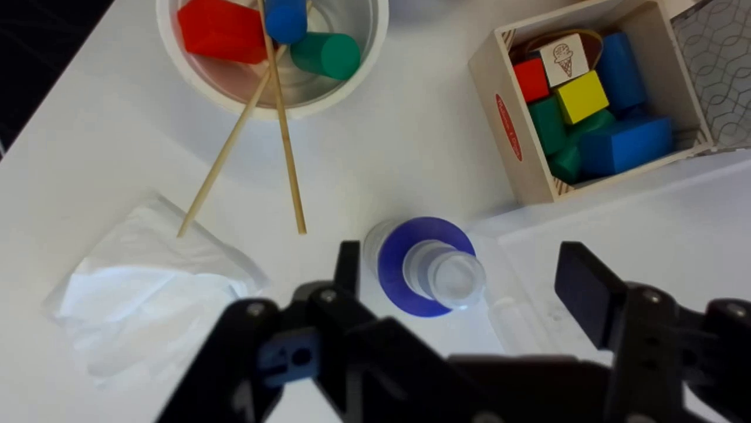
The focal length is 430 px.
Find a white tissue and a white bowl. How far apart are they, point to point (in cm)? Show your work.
White tissue: pixel (144, 295), depth ≈ 31.7 cm
White bowl: pixel (225, 80), depth ≈ 30.9 cm
Offset across the image ≈ 16.8 cm
Depth offset = 31.7 - 30.9 = 0.8 cm
Distance = √(offset across the image² + depth offset²) = √(16.8² + 0.8²) = 16.8 cm
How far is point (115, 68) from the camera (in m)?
0.337
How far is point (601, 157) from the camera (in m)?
0.326
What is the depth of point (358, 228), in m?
0.354
